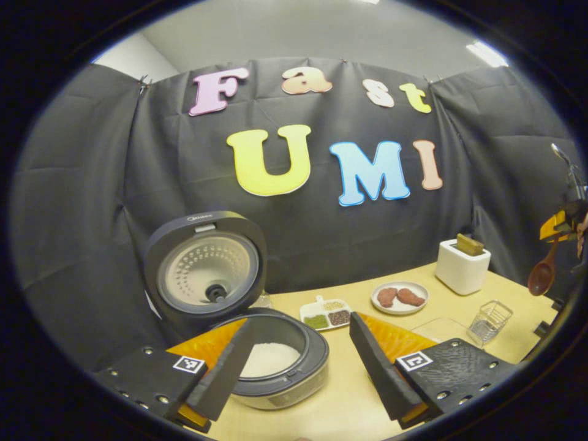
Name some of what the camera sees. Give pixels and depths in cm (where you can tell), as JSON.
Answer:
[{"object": "small wire chopstick holder", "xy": [489, 321]}, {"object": "divided dish", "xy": [326, 313], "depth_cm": 60.4}, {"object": "rice cooker", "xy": [285, 391]}, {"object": "toaster", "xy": [462, 265], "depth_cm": 48.7}, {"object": "table", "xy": [336, 398]}, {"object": "spoon", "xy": [543, 272]}]

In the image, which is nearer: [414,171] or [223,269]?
[223,269]

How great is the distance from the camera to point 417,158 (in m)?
0.85

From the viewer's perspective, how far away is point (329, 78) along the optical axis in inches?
30.98

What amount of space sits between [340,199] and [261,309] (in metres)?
0.61

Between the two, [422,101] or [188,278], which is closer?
[188,278]

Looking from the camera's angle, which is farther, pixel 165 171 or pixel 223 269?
pixel 165 171

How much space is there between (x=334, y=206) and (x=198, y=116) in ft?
2.77

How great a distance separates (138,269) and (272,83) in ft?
4.11

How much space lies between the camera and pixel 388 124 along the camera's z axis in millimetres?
826

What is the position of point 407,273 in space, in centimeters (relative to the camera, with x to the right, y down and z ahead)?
(55.3, 29.3, 81.2)

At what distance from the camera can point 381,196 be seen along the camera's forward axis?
2.780 ft

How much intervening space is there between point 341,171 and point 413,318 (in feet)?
2.38

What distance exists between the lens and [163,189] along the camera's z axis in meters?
0.77

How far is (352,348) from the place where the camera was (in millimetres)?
414

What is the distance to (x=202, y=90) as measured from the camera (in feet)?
2.47

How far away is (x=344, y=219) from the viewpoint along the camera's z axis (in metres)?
0.84

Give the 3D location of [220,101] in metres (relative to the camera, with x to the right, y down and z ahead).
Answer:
(-0.375, -0.682, 0.769)
